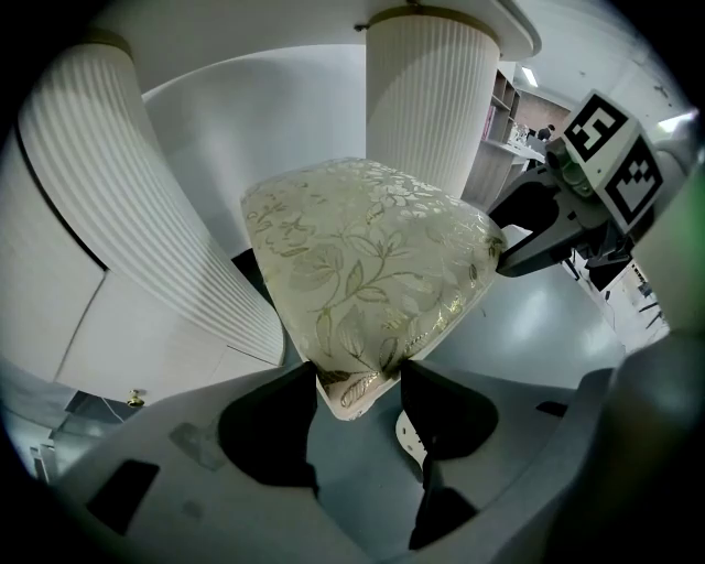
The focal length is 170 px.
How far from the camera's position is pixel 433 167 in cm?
28.5

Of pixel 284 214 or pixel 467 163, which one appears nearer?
pixel 284 214

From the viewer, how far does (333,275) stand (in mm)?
100

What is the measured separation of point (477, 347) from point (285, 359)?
61.7 centimetres

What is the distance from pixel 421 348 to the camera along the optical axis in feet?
0.282

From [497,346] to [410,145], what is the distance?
0.622m

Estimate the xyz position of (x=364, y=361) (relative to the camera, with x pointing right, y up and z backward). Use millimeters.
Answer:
(5, -40, -78)

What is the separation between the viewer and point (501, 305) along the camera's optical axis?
1.709ft

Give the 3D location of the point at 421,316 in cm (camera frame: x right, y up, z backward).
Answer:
(3.8, -2.0, -9.0)

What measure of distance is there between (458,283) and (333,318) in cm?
8.5

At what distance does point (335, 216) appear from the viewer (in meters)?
0.124

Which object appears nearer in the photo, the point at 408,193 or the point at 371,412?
the point at 408,193

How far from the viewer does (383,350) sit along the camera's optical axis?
0.080m

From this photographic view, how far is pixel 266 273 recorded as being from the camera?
0.104 metres

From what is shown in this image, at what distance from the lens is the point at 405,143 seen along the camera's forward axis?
0.267 m

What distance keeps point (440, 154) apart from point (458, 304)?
0.330 m

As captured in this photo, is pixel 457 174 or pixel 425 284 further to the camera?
pixel 457 174
